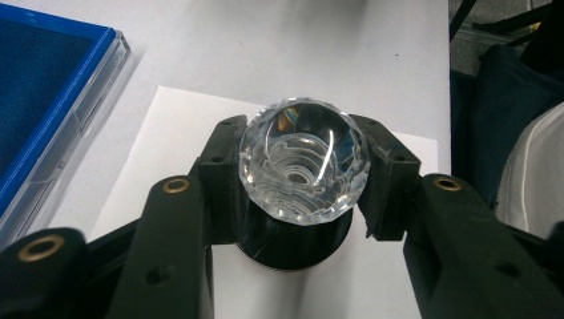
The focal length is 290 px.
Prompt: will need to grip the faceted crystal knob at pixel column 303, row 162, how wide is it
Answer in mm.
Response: 38mm

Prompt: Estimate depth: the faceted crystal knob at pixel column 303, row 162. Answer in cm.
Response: 8.4cm

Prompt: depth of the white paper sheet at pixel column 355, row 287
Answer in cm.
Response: 12.2cm

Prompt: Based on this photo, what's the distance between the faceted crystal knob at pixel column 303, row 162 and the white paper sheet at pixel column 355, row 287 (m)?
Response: 0.070m

